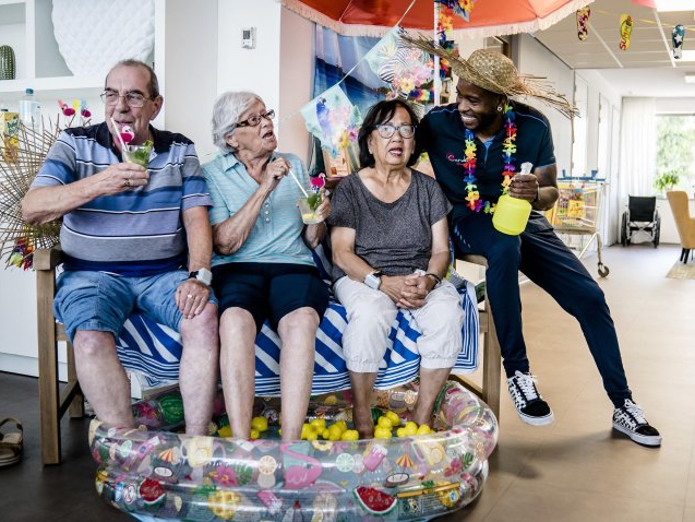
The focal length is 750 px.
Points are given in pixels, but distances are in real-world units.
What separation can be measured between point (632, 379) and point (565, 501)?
1.63 metres

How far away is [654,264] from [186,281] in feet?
27.4

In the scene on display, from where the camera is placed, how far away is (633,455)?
2478mm

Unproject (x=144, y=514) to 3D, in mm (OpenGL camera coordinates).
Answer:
(-534, -669, -2011)

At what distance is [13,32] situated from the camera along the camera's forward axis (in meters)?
4.01

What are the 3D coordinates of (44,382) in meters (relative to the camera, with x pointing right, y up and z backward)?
(-0.95, -0.38, -2.41)

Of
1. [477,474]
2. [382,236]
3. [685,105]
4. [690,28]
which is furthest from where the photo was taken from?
[685,105]

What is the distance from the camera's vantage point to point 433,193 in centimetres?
259

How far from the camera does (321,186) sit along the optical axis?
240cm

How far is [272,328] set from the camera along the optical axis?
2328mm

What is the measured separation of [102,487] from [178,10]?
6.73 ft

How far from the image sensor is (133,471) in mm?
2013

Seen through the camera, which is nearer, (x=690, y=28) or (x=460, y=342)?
(x=460, y=342)

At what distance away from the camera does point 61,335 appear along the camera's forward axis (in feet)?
8.01

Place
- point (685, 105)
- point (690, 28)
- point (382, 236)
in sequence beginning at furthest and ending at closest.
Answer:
1. point (685, 105)
2. point (690, 28)
3. point (382, 236)

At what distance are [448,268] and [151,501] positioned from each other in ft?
3.98

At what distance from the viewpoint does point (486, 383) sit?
2677mm

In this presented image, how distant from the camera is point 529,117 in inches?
107

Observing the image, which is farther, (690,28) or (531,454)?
(690,28)

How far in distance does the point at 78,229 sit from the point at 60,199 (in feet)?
0.50

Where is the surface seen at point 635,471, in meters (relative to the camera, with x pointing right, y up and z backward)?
(0.91, -0.66, -2.33)

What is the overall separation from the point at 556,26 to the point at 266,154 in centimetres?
537

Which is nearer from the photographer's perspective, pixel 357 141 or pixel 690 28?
pixel 357 141
